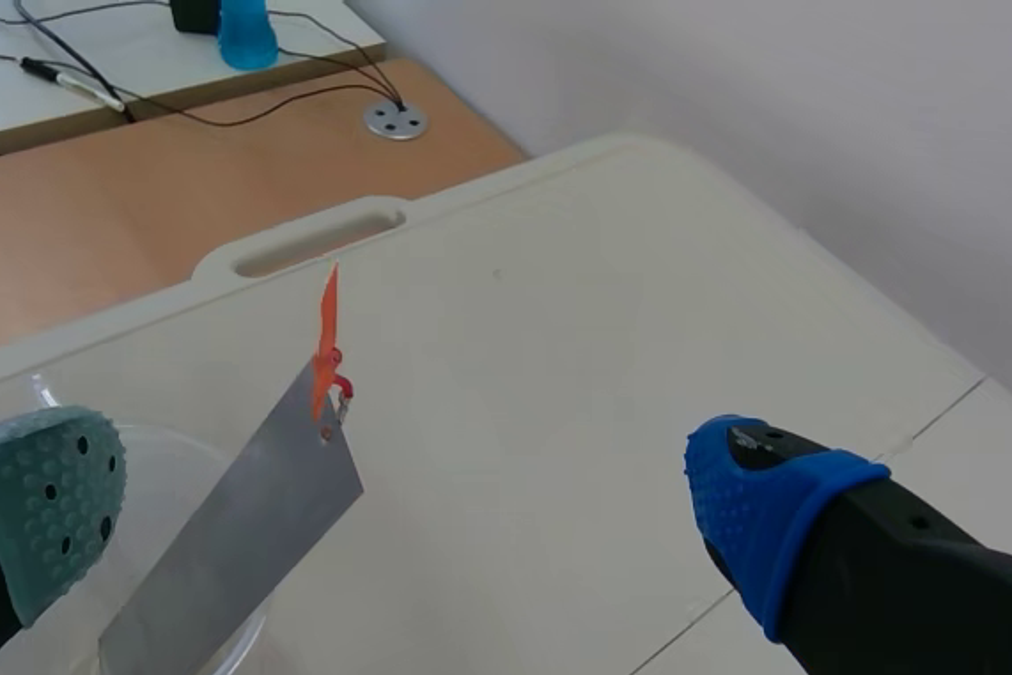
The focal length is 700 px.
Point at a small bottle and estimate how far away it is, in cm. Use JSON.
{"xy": [249, 43], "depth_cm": 80.4}
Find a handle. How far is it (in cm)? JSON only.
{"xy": [307, 238], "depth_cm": 38.9}
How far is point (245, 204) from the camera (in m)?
0.696
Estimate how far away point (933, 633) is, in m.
0.069
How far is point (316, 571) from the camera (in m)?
0.274
